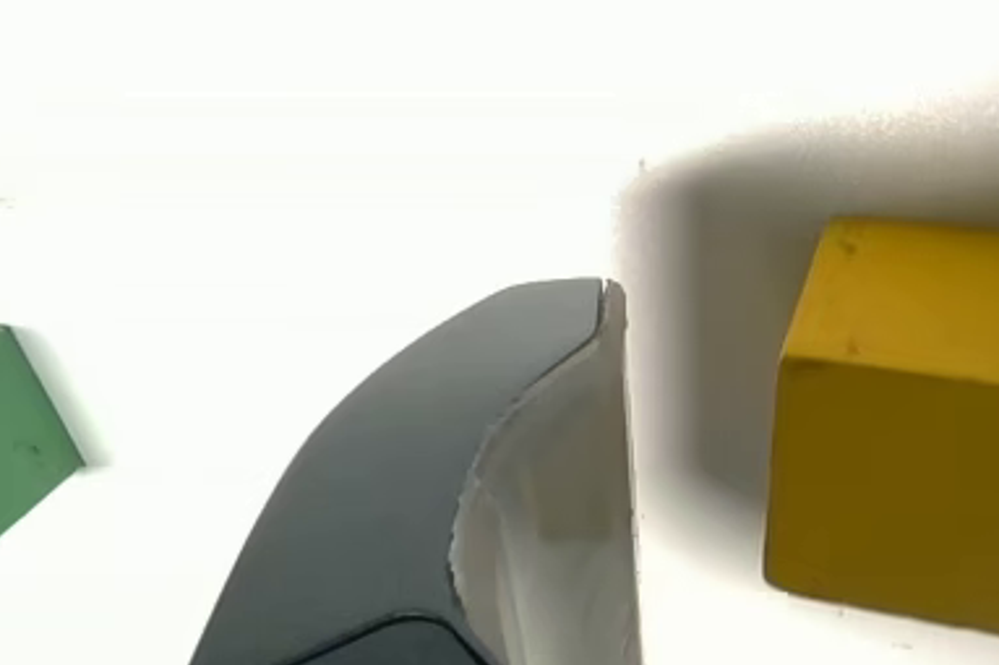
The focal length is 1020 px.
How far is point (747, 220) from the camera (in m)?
0.158
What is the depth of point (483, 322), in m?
0.109
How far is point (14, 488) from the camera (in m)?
0.233
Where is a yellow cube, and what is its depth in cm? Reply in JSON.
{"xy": [953, 376], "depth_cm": 11.8}
